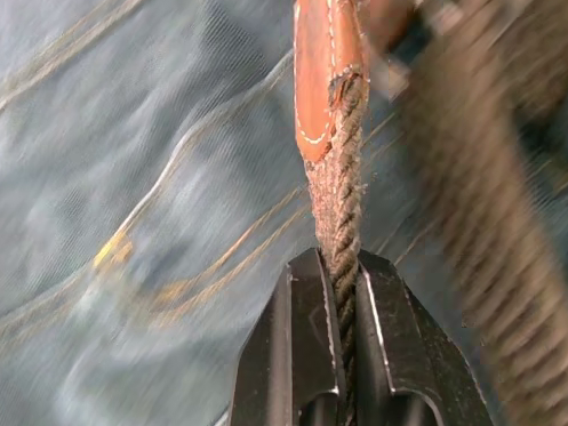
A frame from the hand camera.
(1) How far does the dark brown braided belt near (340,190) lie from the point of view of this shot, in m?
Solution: About 0.079 meters
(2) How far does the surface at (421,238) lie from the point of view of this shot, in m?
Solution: About 0.120 meters
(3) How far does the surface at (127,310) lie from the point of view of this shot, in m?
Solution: About 0.166 meters
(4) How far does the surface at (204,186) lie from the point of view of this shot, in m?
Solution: About 0.156 meters
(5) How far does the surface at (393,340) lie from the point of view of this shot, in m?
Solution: About 0.065 meters
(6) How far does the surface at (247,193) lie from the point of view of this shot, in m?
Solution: About 0.148 meters
